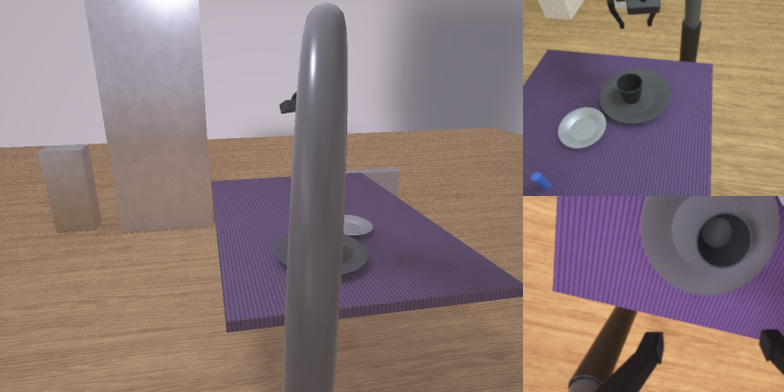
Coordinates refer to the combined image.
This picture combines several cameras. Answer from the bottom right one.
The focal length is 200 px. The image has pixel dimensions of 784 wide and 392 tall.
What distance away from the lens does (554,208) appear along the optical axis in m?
1.004

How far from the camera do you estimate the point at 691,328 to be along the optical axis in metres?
1.207

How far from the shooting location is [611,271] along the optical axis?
0.424 metres

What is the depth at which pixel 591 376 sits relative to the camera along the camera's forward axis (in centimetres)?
54.2

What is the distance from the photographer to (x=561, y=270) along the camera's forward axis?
17.28 inches

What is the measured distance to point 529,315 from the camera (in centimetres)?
131.0

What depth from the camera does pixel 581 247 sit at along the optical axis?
0.410 m

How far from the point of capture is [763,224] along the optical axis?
0.320 meters

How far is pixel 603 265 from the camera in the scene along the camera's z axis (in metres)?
0.420
